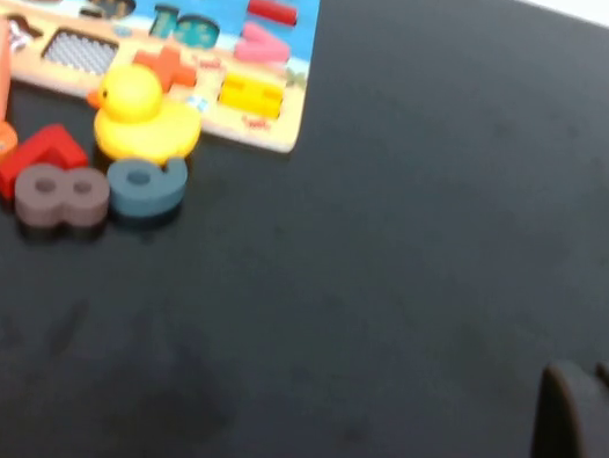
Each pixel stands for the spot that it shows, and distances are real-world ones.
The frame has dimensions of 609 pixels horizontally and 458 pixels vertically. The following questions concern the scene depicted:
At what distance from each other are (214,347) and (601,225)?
178 mm

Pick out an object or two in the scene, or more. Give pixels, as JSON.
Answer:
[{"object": "yellow duck", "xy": [141, 116]}]

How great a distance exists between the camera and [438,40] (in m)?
0.361

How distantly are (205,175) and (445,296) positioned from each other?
0.097 m

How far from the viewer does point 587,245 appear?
0.933ft

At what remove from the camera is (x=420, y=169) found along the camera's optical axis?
11.41 inches

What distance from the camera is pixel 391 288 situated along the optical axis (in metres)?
0.243

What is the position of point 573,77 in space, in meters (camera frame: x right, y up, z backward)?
(0.142, 0.080, -0.371)

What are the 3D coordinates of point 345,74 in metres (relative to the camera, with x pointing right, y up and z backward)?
(0.019, 0.071, -0.321)

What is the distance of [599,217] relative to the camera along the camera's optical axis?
0.978 ft

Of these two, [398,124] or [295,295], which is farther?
[398,124]

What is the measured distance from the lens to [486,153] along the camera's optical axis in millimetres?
309

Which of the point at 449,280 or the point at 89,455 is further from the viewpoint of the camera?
the point at 449,280

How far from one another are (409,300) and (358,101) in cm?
10.8

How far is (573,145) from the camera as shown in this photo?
33.0 cm

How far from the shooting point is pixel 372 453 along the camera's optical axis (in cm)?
19.9

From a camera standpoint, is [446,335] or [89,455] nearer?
[89,455]

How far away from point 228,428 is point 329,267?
0.071m
